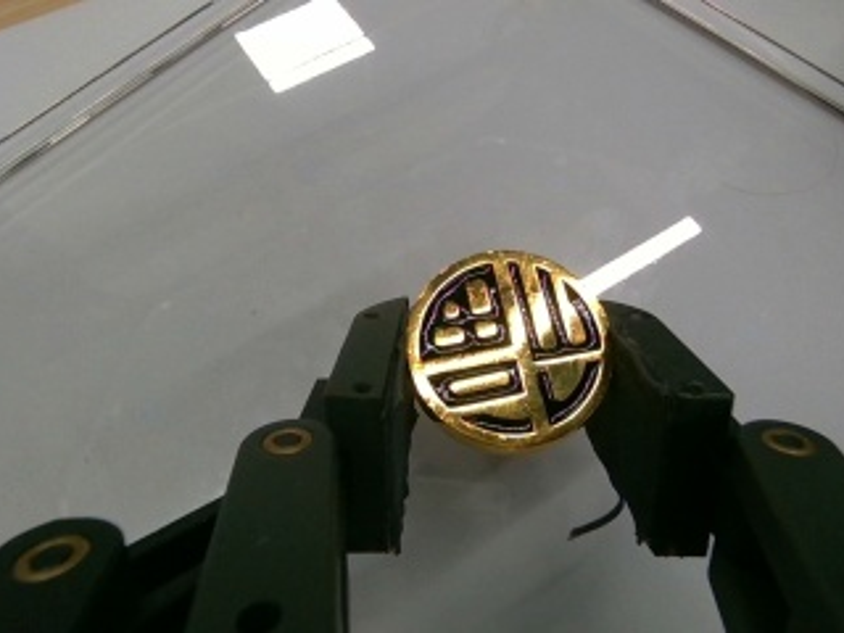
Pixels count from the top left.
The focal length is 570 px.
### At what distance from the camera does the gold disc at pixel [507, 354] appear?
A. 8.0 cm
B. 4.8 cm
A

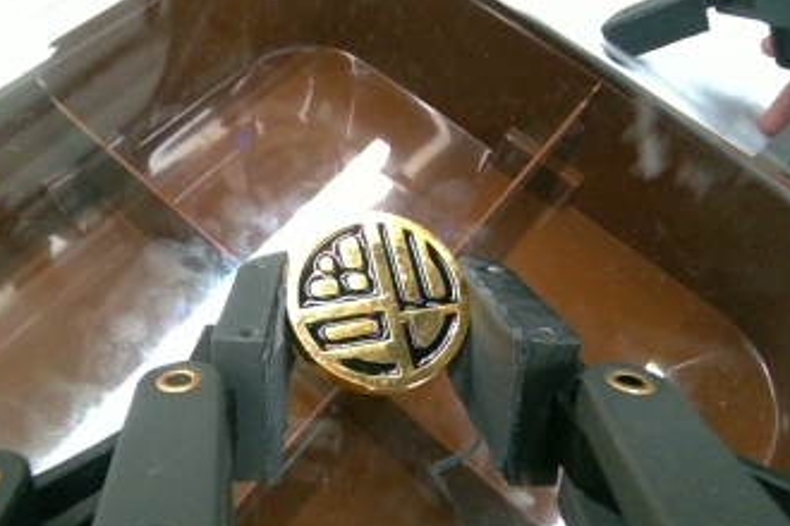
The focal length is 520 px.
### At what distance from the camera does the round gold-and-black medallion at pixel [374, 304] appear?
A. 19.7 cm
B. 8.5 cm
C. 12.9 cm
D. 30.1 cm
B

